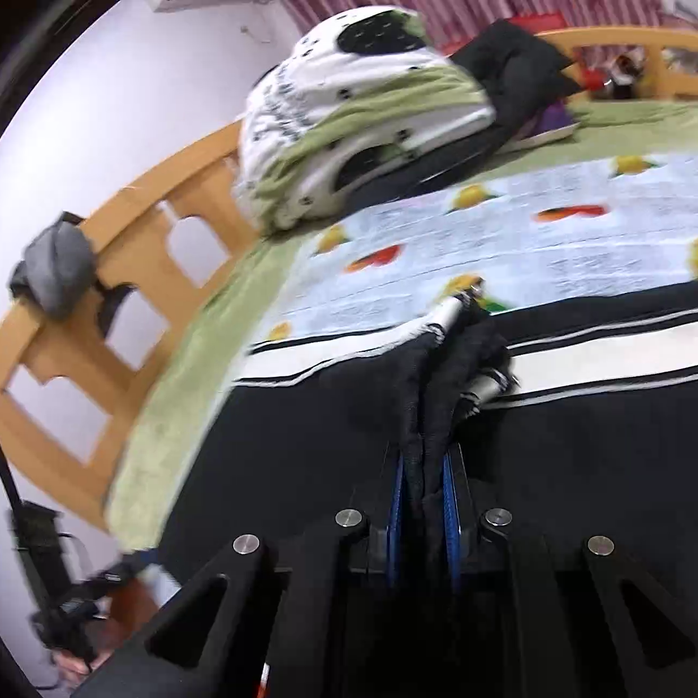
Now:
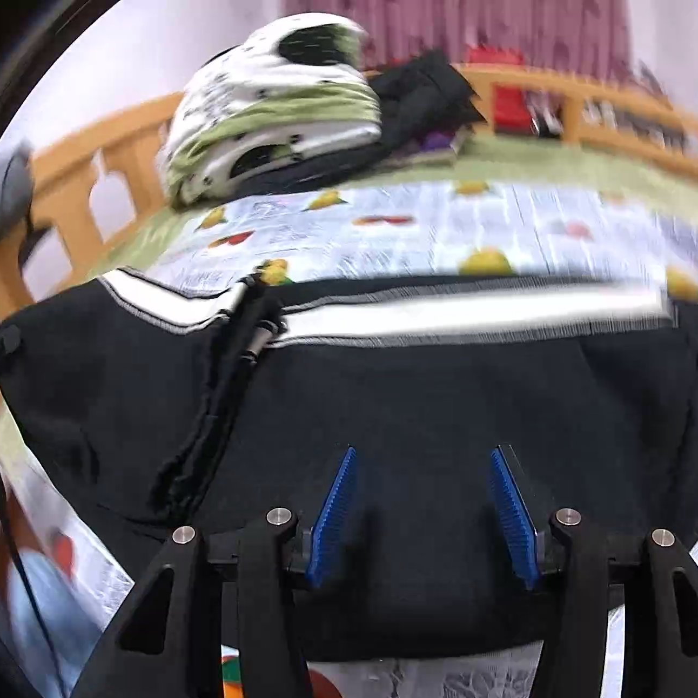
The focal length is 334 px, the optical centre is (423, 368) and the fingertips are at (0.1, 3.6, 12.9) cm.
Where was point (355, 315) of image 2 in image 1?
[638, 348]
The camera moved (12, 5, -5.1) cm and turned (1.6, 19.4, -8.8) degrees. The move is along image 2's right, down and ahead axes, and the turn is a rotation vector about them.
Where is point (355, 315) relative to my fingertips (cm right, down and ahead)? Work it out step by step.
In image 1: (638, 348)
Lens distortion: too large to triangulate
Depth by eye ≈ 25.6 cm
Right of the camera = (x − centre x) × depth ÷ focal length = (355 − 423) × 25.6 ÷ 334 = -5.2 cm
Down from the camera = (y − centre y) × depth ÷ focal length = (315 − 368) × 25.6 ÷ 334 = -4.1 cm
From the fingertips = (right, down, depth) − fingertips = (-5.2, -4.1, 25.6) − (0.1, 3.6, 12.9) = (-5.3, -7.7, 12.7) cm
Is that point where the fingertips would close? no
